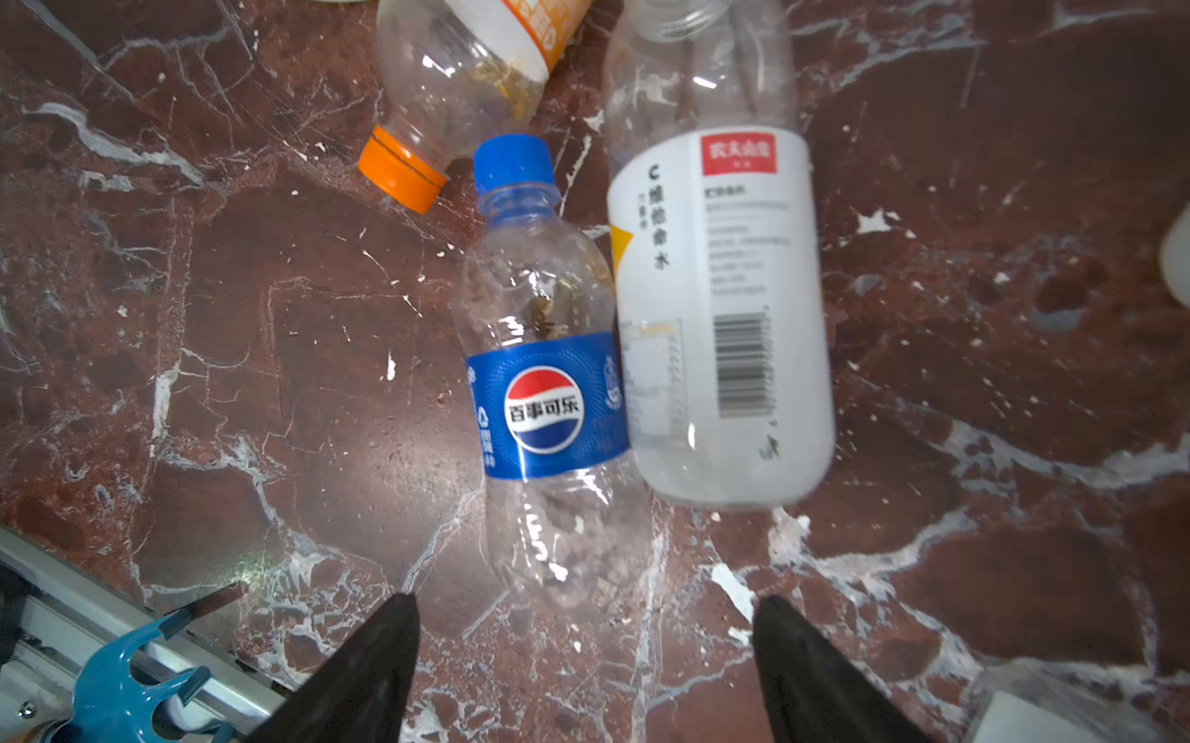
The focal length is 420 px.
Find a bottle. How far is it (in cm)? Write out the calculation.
Location: (708, 194)
Opposite edges: (613, 260), (815, 242)
Size in pixels = √((815 − 613)² + (260 − 242)²) = 203 px
Real size ≈ 6.0 cm
Depth = focal length × real size ÷ size in pixels = 420 × 6.0 ÷ 203 = 12.4 cm
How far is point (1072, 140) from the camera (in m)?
0.159
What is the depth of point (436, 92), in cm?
15.3
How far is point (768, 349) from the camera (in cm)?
11.7
